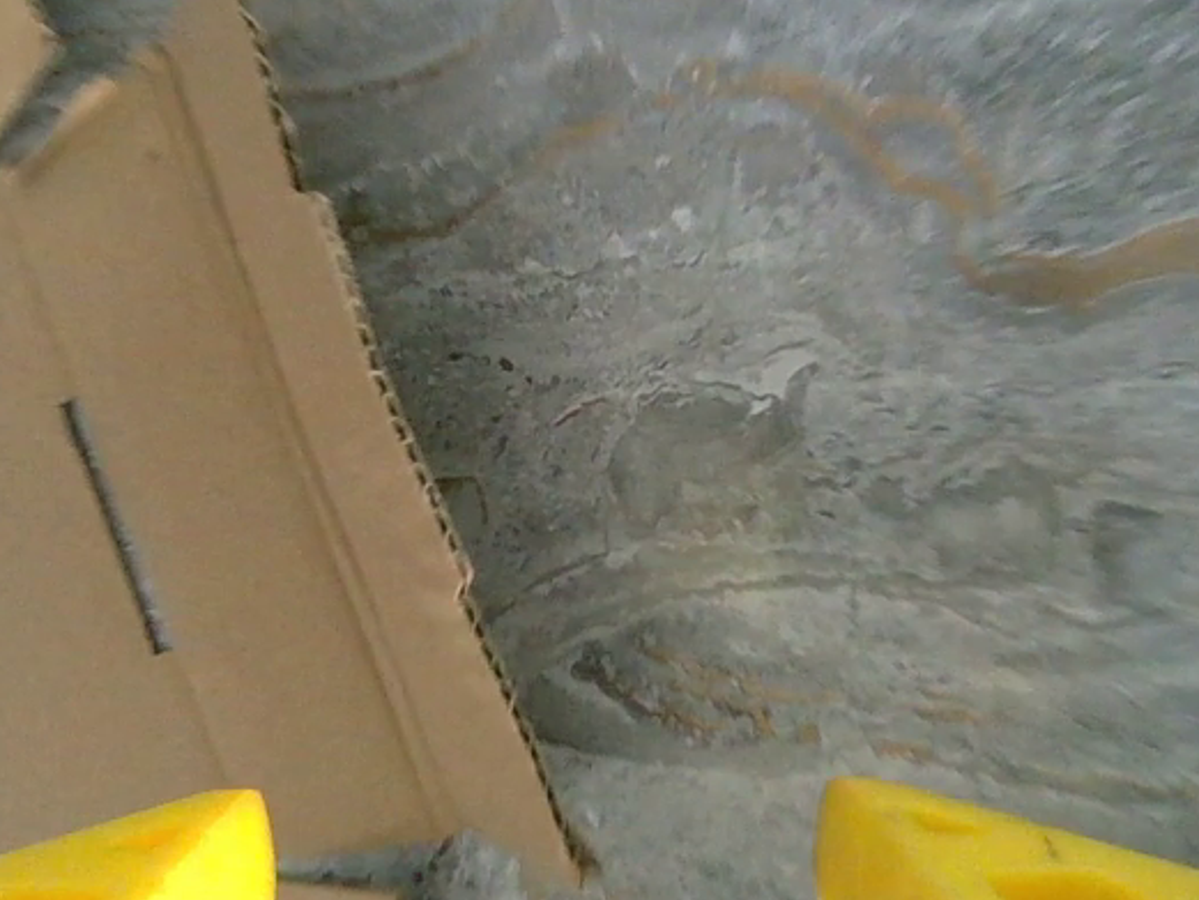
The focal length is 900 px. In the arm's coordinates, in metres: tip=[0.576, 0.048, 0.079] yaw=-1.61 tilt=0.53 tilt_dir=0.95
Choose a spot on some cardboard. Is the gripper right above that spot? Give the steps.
Cardboard: at (125, 548)
Going straight down, the gripper lands at: (699, 656)
Error right in the image ≈ -0.127 m
Error up in the image ≈ 0.007 m
Image right, in the arm's axes = (cos(yaw), sin(yaw)) = (cos(-1.61), sin(-1.61)) = (-0.039, -0.999)
Image up, in the arm's axes = (-sin(yaw), cos(yaw)) = (0.999, -0.039)
Move = error right × image right + error up × image up = -0.127 × (-0.039, -0.999) + 0.007 × (0.999, -0.039) = (0.012, 0.127) m
Target = tip + move = (0.576, 0.048) + (0.012, 0.127) = (0.588, 0.175) m
Length of the move = √(0.012² + 0.127²) = 0.128 m
Lined up (within 0.02 m)? 0.128 ≥ 0.02, so no
